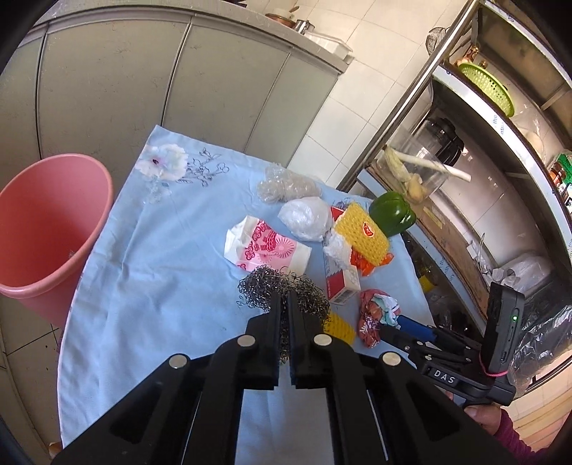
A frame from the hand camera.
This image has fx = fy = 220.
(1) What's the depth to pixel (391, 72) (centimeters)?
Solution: Around 66.5 centimeters.
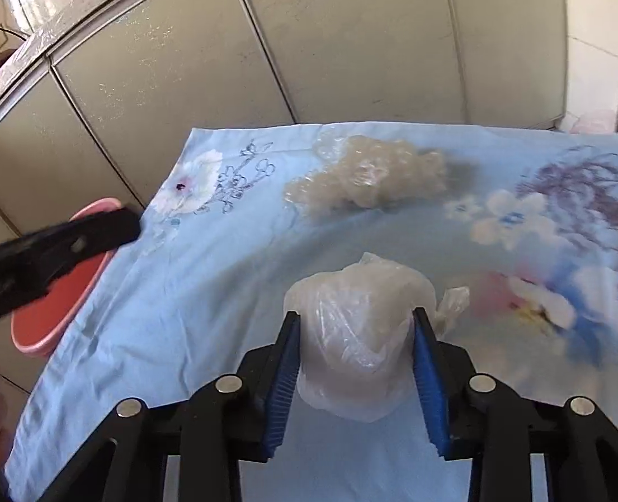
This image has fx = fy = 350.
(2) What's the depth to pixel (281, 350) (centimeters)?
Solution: Around 9.8 centimeters.
